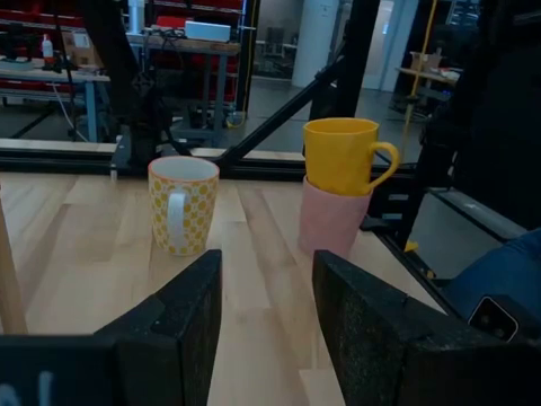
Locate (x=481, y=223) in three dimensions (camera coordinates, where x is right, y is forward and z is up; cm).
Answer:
(144.6, 262.2, -14.5)

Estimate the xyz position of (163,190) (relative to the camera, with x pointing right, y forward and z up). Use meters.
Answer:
(-0.121, 0.403, 0.015)

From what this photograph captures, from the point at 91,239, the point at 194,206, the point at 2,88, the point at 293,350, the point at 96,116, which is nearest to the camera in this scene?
the point at 293,350

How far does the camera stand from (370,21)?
643mm

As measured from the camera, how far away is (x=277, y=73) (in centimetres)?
537.3

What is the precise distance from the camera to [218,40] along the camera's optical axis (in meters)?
2.483

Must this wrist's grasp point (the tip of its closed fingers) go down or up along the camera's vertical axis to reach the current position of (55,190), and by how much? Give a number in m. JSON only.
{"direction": "up", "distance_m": 0.041}

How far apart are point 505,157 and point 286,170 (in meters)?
2.606

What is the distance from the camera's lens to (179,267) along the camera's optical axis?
0.432 meters

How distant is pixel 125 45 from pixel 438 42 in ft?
17.294

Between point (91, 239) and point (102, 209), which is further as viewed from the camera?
point (102, 209)

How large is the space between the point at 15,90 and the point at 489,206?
4.256 metres

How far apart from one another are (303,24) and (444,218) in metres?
3.561

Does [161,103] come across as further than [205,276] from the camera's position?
Yes

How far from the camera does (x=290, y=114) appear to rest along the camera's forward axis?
67.9 cm

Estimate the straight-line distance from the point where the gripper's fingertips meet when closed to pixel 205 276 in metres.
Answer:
0.030

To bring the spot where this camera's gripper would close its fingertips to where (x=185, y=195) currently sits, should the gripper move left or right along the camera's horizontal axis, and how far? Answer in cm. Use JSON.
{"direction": "left", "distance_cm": 9.6}

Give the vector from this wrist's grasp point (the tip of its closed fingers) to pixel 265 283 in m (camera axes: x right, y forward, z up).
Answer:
(-0.008, 0.321, -0.075)

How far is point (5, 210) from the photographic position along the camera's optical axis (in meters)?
0.487

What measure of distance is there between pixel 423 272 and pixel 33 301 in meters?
0.465

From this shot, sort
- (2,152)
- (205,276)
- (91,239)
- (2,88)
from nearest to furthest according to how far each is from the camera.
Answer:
(205,276) < (91,239) < (2,152) < (2,88)

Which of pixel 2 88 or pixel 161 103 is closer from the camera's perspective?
pixel 161 103

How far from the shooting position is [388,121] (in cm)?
453.4

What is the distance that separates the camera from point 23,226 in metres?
0.460

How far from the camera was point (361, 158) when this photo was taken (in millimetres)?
437

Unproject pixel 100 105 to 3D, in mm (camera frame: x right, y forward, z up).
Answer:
(-1409, 2914, 809)

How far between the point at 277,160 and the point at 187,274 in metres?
0.708
